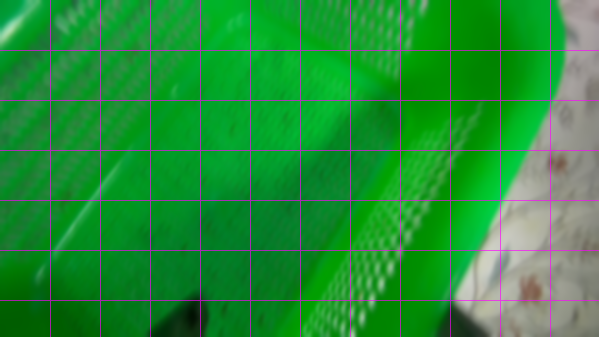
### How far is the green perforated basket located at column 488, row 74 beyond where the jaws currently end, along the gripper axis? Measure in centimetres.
5.8 centimeters

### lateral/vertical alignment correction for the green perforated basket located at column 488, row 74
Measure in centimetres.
right by 8.3 centimeters, then up by 7.7 centimeters

